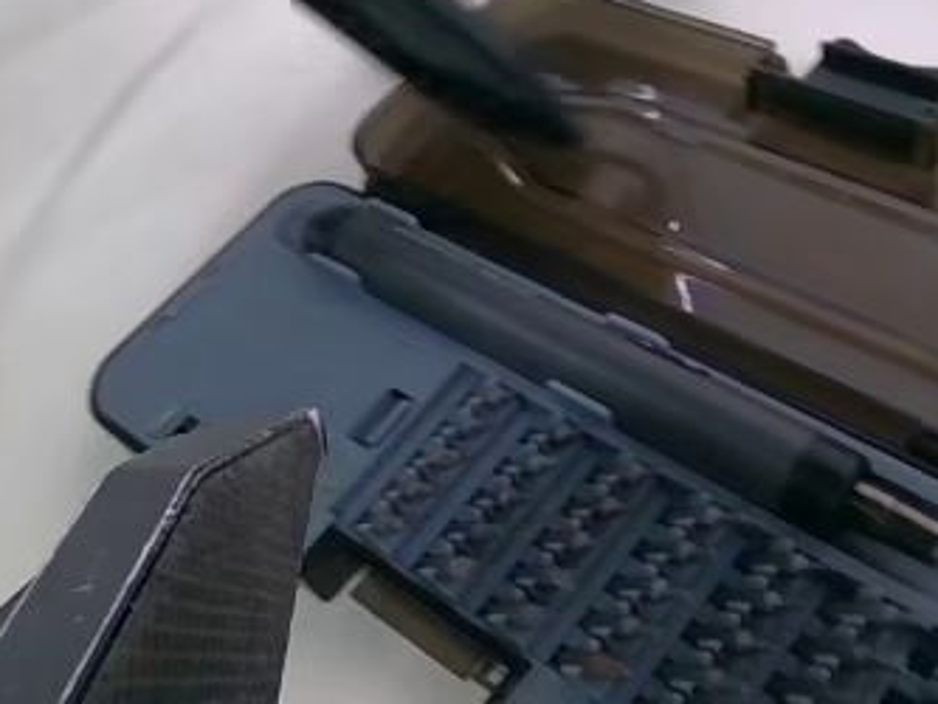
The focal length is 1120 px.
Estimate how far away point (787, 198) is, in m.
0.260
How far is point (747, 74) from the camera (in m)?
0.273
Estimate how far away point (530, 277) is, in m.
0.260
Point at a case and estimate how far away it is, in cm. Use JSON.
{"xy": [612, 375], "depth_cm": 21.8}
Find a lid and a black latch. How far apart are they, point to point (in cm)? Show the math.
Lid: at (933, 268), depth ≈ 24.2 cm
Black latch: at (871, 99), depth ≈ 25.5 cm
Offset in the image plane ≈ 4.2 cm
Depth offset = 25.5 − 24.2 = 1.3 cm
Total distance = √(offset in the image plane² + depth offset²) = √(4.2² + 1.3²) = 4.4 cm
